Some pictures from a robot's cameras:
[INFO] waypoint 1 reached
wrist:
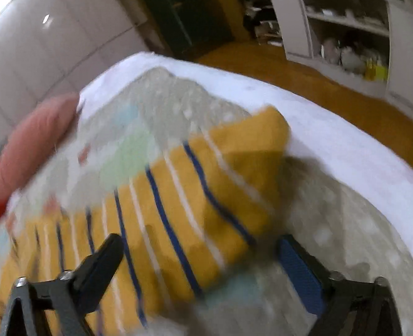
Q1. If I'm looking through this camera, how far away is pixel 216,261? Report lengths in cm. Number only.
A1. 10.5

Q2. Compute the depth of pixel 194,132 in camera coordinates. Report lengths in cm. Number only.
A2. 19.6

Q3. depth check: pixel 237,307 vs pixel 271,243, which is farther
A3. pixel 271,243

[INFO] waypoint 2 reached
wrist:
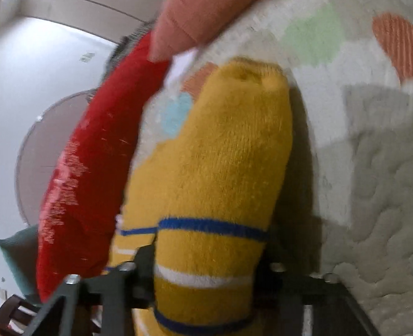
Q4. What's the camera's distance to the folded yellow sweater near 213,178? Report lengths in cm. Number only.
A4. 7.6

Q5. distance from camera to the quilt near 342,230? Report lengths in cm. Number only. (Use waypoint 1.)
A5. 9.0

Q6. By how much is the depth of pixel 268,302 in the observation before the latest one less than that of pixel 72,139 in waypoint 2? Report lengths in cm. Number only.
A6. 33.8

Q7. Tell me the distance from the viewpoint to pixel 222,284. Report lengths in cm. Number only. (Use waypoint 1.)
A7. 10.1

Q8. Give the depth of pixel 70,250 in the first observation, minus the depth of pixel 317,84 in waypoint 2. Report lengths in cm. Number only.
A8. 3.6

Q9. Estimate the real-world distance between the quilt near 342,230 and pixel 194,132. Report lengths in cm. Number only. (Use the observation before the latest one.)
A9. 16.1

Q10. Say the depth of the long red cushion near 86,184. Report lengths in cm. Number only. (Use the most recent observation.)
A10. 38.8

